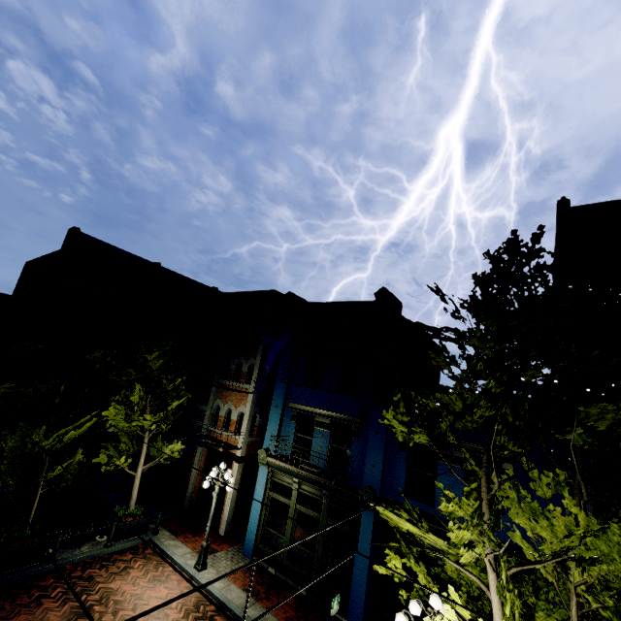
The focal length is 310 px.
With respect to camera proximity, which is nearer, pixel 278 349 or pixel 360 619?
pixel 360 619

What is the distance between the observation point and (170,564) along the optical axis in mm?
3646

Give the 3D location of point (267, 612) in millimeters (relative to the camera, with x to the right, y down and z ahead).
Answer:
(-440, 3078, 3162)

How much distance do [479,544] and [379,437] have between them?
619 centimetres

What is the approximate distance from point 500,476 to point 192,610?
10.4 m

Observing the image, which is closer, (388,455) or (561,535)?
(561,535)

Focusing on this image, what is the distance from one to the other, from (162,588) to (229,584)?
2216mm

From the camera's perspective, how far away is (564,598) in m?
6.40

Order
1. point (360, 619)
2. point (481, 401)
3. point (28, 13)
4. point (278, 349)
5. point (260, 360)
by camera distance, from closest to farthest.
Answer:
point (481, 401), point (360, 619), point (260, 360), point (278, 349), point (28, 13)

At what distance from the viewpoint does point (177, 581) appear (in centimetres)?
1093

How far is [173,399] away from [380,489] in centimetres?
956

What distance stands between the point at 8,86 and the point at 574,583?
125245mm

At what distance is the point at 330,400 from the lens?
13.2 metres

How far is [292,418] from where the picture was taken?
45.6ft

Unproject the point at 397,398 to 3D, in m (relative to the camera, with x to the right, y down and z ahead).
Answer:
(2.15, 2.18, 7.70)

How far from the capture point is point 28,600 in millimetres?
9070

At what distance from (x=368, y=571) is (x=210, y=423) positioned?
10421mm

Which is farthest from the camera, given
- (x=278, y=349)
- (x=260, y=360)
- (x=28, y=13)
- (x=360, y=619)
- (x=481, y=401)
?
(x=28, y=13)

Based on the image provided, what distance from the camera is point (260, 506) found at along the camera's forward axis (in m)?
13.2

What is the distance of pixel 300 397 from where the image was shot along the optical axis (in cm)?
1408

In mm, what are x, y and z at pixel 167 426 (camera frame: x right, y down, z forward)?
(-5740, 4650, 12453)

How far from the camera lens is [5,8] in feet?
237
